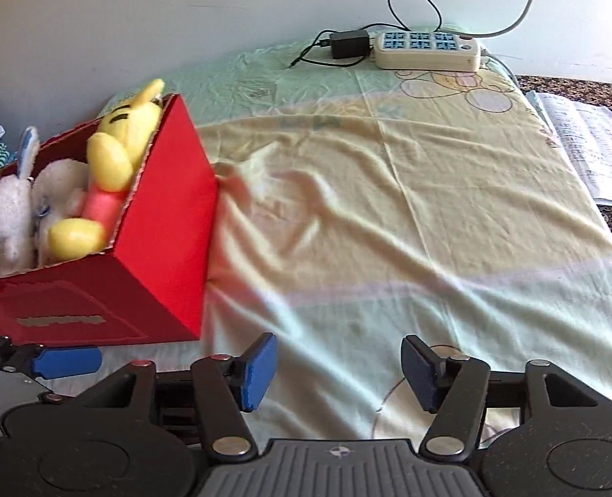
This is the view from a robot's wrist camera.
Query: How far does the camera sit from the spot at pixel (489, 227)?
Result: 312 mm
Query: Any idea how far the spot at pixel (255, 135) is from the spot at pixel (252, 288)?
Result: 239 mm
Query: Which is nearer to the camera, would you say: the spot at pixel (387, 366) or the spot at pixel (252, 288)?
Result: the spot at pixel (387, 366)
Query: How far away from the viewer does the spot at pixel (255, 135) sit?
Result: 468 mm
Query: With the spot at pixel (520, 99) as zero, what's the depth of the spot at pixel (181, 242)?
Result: -122 mm
